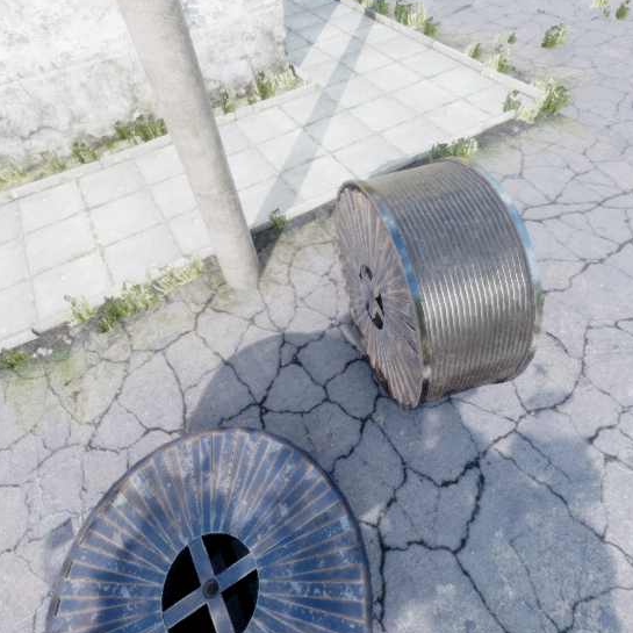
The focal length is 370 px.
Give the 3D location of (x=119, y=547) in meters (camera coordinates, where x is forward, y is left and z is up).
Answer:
(2.62, 1.37, -1.59)

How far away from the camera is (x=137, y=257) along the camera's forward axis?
529cm

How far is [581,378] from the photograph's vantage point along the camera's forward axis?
3.99 meters

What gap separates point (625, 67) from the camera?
24.0ft

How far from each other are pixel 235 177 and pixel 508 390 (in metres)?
5.11

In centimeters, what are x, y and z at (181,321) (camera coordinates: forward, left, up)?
(466, 170, -5)

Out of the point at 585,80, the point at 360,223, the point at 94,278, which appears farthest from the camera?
the point at 585,80

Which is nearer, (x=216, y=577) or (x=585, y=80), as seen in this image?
(x=216, y=577)

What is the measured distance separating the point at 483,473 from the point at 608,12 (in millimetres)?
11236

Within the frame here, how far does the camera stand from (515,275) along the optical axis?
98.2 inches

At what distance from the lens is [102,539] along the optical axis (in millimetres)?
2655

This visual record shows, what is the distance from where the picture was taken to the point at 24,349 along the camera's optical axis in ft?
15.0

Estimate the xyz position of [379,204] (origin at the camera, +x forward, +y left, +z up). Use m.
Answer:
(2.56, -0.43, 0.78)

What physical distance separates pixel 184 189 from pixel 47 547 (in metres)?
4.96

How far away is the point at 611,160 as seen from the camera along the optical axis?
5.83 meters

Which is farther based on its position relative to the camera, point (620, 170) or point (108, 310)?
point (620, 170)

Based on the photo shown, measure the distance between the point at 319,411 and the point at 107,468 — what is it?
2.20 m

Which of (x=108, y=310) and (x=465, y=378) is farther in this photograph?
(x=108, y=310)

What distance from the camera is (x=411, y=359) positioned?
2.77 metres

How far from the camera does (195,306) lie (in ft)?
15.7

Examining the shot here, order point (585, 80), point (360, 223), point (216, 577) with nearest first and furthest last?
1. point (216, 577)
2. point (360, 223)
3. point (585, 80)

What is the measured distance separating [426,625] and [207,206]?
13.4 ft

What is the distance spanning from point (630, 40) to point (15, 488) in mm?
13159
